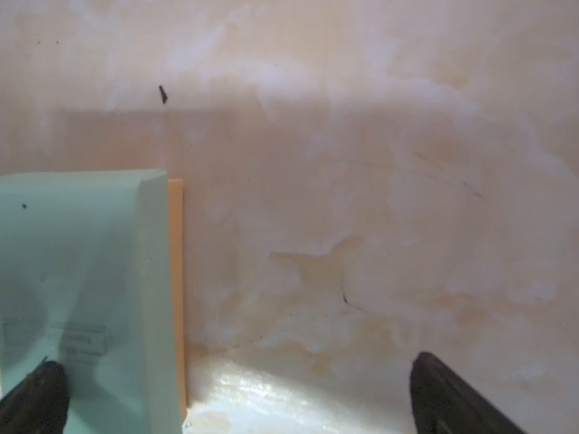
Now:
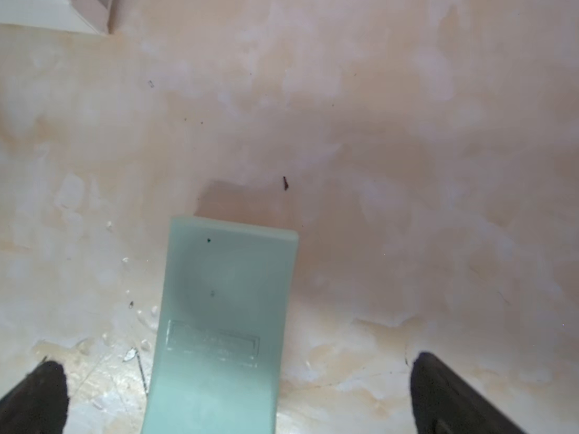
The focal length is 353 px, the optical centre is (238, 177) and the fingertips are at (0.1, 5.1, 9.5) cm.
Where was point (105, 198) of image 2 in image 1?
out of view
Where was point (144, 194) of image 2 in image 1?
[8, 146]
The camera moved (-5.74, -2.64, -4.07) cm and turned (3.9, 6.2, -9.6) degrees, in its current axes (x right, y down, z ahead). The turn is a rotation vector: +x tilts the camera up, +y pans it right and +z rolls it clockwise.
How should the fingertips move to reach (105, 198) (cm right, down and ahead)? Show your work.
Same point in image 1: out of view, so can't triangulate
Estimated depth ≈ 17.3 cm
Right of the camera = (x - centre x) × depth / focal length = (105 - 238) × 17.3 / 353 = -6.5 cm
Down from the camera = (y - centre y) × depth / focal length = (198 - 177) × 17.3 / 353 = 1.0 cm
Offset = (right, down, depth) - fingertips = (-6.5, 1.0, 17.3) - (0.1, 5.1, 9.5) = (-6.6, -4.1, 7.8) cm
Would closing now pinch that exact spot? no
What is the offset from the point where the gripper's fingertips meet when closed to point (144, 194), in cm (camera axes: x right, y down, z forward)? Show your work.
Same point in image 1: (8, 146)
Lens distortion: small
With the camera's turn undone = (8, 146) rotated by (-3.9, -6.2, 9.6) degrees = (-41, 125)
Disparity in x = -41 - 144 = -185 px
Pixels from centre = -41 - 238 = -279 px
Depth = (focal length × move right - pixels from centre × move ahead) / disparity = (353 × (-5.74) - (-279) × (-4.07)) / (-185) = (-2026.22 - 1135.53) / (-185) = -3161.75 / (-185) = 17.1 cm
Right of the camera = (x - centre x) × depth / focal length = (144 - 238) × 17.1 / 353 = -4.6 cm
Down from the camera = (y - centre y) × depth / focal length = (194 - 177) × 17.1 / 353 = 0.8 cm
Offset = (right, down, depth) - fingertips = (-4.6, 0.8, 17.1) - (0.1, 5.1, 9.5) = (-4.7, -4.3, 7.6) cm
Would closing now pinch that exact spot? no
